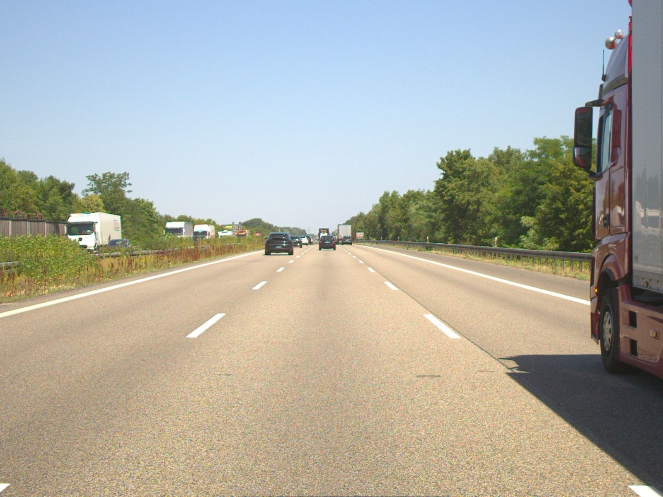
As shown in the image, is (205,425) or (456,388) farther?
(456,388)

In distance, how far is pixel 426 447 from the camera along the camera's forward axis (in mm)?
9748

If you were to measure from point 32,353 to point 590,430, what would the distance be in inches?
333

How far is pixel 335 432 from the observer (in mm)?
10403

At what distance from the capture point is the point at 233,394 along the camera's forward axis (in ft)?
41.9

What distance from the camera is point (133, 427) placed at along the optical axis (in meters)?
10.6

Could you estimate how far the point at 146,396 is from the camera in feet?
41.4

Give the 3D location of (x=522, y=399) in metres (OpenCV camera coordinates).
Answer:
(1.68, 1.32, 12.53)

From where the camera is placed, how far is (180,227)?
78262 millimetres

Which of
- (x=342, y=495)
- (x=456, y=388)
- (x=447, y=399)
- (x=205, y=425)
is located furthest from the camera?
(x=456, y=388)

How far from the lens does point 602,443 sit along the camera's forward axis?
1000 cm

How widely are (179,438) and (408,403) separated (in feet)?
9.05

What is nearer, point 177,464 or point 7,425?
point 177,464

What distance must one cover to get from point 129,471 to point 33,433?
1819 millimetres

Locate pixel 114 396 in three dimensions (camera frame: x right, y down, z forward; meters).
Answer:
(-1.91, 1.30, 12.48)

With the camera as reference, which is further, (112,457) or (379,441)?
(379,441)

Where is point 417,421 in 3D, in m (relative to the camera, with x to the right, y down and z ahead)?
(0.68, 1.35, 11.18)

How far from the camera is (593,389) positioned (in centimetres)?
1339

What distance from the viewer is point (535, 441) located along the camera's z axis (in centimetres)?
1005

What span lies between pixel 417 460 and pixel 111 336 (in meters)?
10.8

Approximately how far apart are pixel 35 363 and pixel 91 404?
152 inches

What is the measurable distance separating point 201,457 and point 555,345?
32.4 ft

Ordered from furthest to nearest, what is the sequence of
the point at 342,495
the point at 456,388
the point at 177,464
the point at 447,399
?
the point at 456,388
the point at 447,399
the point at 177,464
the point at 342,495
